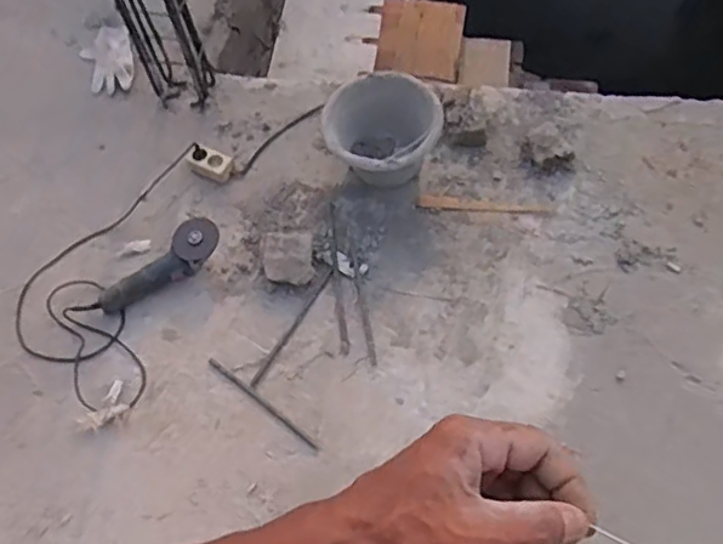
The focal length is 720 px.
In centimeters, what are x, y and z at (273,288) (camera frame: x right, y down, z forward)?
(-18.8, 3.5, 154.4)

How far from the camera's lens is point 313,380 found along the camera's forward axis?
147.9cm

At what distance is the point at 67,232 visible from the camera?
165.1cm

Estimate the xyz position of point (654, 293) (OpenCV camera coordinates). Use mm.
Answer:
(610, 44, 1500)

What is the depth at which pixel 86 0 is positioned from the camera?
6.242 feet

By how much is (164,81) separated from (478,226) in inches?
32.90

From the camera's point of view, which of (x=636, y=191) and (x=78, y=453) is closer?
(x=78, y=453)

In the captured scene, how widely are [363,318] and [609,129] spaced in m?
0.73

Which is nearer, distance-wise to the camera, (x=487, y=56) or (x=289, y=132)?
(x=289, y=132)

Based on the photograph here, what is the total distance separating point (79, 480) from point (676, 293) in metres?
1.26

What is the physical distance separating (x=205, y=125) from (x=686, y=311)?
1.17 metres

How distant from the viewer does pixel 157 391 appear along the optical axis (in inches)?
58.12

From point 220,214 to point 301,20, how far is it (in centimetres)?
78.4

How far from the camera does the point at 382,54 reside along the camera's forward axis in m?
2.22

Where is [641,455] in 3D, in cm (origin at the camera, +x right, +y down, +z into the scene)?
(53.1, 34.9, 136.9)

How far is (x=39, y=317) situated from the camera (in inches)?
60.82

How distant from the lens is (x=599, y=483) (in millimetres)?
1347

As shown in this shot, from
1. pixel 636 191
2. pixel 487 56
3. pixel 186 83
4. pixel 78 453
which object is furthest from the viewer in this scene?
pixel 487 56

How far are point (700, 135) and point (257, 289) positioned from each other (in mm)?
1072

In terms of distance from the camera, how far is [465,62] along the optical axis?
238.0cm

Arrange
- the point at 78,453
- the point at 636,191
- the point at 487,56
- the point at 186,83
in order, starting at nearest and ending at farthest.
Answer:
the point at 78,453 → the point at 636,191 → the point at 186,83 → the point at 487,56

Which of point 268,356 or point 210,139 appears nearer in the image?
point 268,356

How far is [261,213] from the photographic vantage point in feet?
5.37
